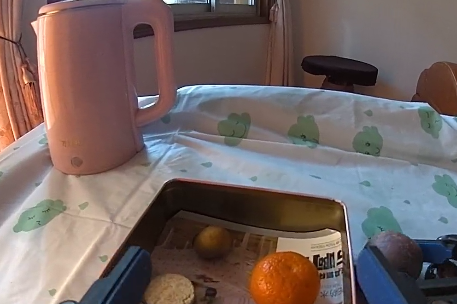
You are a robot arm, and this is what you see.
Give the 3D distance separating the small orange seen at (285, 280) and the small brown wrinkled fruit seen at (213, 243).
67mm
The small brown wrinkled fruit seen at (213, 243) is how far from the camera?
206mm
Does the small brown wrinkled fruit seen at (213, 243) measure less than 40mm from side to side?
yes
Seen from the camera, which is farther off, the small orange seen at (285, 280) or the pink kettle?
the pink kettle
